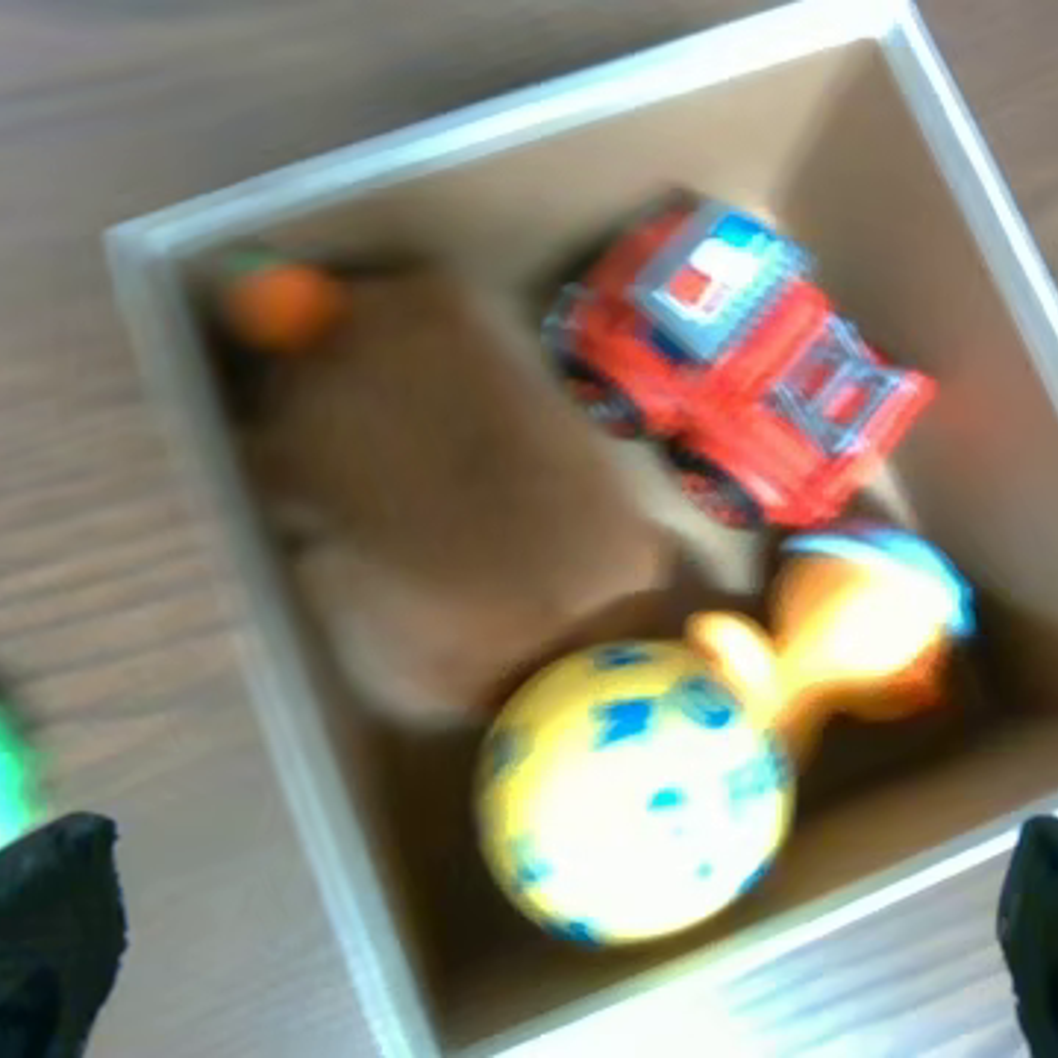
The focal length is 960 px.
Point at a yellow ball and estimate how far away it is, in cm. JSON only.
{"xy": [636, 783], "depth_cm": 18.3}
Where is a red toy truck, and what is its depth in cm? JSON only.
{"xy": [712, 357], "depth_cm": 23.9}
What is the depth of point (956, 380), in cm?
24.4
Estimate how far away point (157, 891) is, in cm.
27.5
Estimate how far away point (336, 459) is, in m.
0.21
